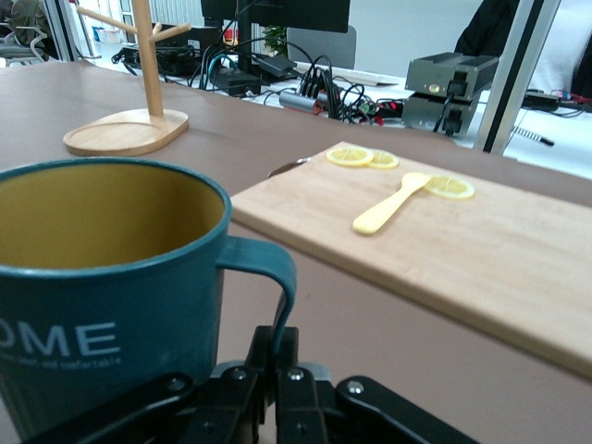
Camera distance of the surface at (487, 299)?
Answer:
246 millimeters.
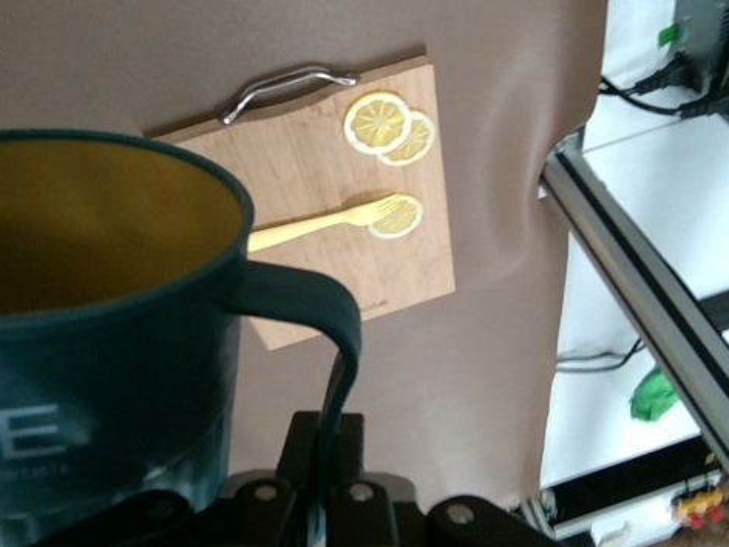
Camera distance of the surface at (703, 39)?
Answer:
505 millimeters.
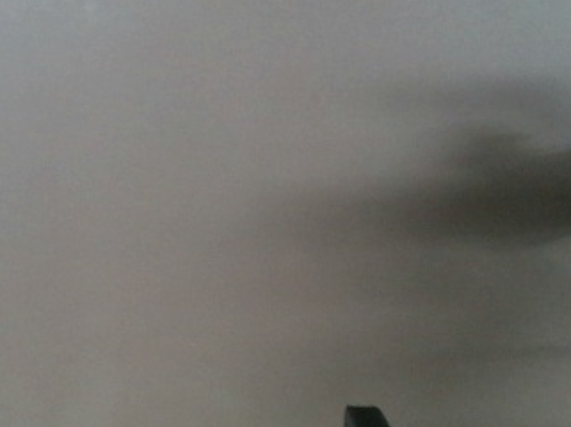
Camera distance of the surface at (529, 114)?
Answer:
643 millimeters.
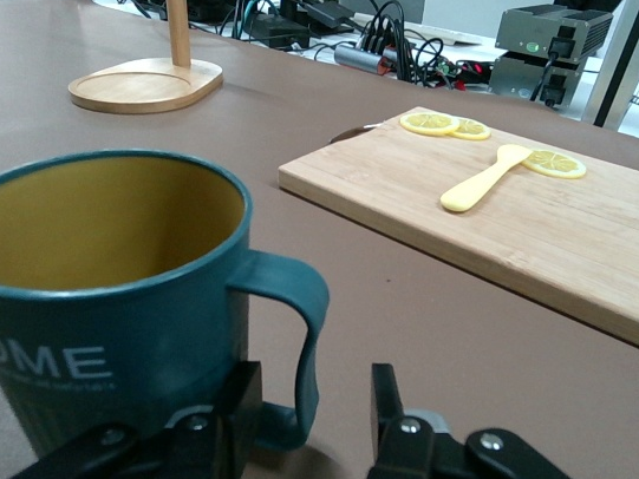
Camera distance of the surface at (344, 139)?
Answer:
411 millimeters.
